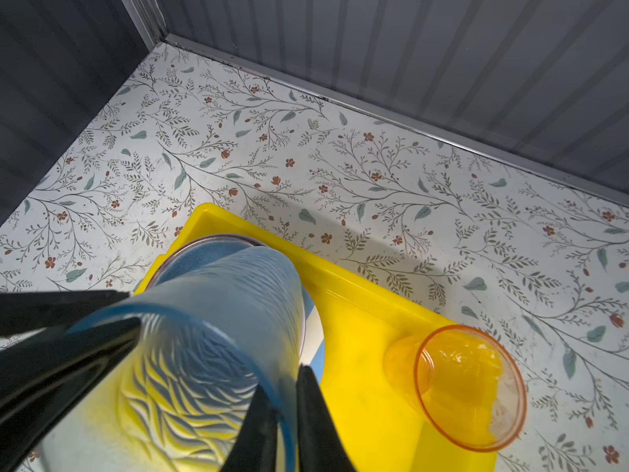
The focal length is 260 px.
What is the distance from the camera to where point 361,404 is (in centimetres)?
33.9

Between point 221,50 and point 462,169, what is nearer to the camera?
point 462,169

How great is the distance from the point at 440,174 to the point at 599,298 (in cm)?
25.4

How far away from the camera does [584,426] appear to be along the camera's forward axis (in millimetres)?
350

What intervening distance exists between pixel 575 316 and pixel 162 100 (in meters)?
0.739

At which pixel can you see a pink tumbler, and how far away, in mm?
[464, 384], 295 mm

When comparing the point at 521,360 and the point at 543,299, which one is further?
the point at 543,299

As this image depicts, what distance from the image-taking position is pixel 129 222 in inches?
16.00

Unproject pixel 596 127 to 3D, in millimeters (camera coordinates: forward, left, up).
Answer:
(413, -394, 145)

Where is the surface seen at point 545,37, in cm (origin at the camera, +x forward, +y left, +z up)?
(34.8, -27.9, 22.7)

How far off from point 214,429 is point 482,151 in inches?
21.06

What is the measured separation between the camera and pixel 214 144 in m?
0.461

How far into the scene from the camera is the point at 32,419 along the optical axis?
0.219 ft

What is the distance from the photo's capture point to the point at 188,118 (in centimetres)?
47.6

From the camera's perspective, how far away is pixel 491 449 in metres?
0.211

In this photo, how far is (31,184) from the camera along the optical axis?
0.458m

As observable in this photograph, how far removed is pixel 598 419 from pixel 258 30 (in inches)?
28.86

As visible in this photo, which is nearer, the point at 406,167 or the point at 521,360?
the point at 521,360
